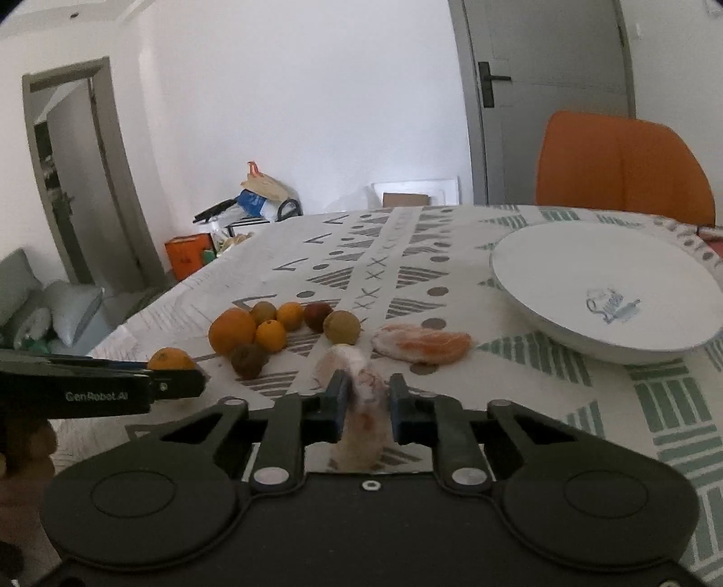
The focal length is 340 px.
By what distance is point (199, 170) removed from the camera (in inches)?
79.65

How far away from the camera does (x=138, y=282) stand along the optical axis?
7.979ft

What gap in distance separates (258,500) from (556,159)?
2.426ft

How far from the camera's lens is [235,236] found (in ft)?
6.57

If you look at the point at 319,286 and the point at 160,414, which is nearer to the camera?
the point at 160,414

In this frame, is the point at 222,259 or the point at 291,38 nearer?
the point at 222,259

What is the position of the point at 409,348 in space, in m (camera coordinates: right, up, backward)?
(0.024, -0.031, -0.214)

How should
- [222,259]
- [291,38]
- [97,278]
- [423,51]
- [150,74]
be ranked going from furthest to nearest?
[97,278], [150,74], [291,38], [423,51], [222,259]

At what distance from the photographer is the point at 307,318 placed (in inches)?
10.54

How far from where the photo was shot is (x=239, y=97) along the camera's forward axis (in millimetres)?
1667

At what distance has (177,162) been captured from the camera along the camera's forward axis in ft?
6.69

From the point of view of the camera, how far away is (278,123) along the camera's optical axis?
1.71m

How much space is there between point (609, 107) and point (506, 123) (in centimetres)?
56.1

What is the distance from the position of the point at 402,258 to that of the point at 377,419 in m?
0.24

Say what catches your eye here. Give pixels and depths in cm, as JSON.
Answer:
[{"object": "white bowl", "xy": [606, 289], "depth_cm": 24.3}, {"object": "tablecloth", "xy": [407, 253], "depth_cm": 35.0}]

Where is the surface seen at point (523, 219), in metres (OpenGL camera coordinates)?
(0.201, 0.105, -0.408)

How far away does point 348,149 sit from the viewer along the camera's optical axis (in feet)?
5.52

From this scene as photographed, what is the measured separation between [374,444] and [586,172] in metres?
0.72
